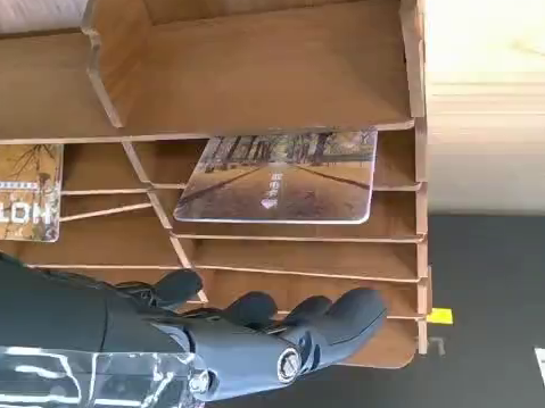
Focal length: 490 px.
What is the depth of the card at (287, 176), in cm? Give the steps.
Real size: about 5.3 cm
Edge pixels: (191, 176), (372, 176)
Apparent size = 372 - 191 = 181 px
Distance from the camera = focal length * real size / apparent size = 490 * 5.3 / 181 = 14.3 cm
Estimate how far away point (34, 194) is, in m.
0.202
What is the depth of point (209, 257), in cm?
21.7
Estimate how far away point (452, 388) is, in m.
0.294
